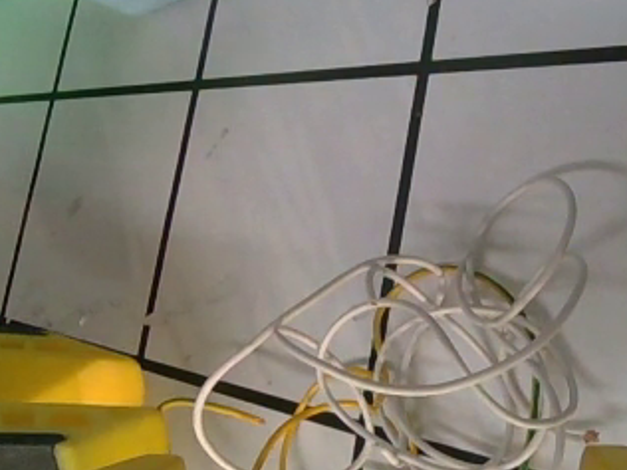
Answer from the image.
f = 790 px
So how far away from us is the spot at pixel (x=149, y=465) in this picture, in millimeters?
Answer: 88 millimeters
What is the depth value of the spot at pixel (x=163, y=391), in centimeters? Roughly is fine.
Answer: 26 centimeters
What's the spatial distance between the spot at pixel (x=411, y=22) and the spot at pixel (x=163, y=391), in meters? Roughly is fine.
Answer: 0.14 meters
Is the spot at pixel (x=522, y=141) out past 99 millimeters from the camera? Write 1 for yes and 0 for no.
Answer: 1
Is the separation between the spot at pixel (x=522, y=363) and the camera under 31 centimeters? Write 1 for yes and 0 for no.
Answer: 1
